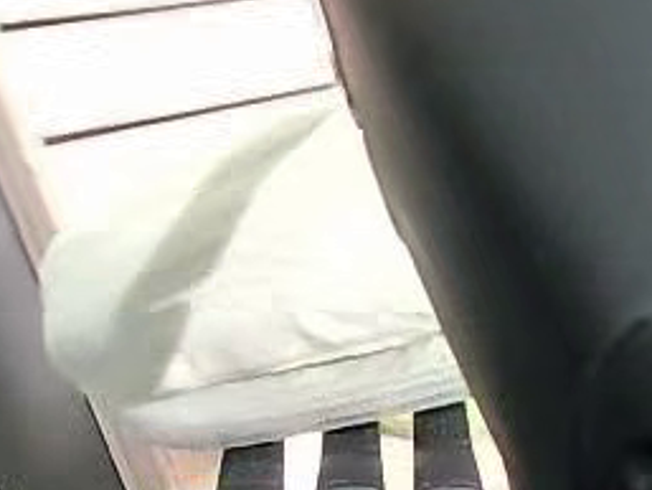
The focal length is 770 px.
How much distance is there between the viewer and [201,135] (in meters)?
0.558

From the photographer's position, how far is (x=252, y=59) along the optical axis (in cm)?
58.9

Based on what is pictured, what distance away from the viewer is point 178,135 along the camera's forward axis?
55.0 cm

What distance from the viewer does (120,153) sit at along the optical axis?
0.529m
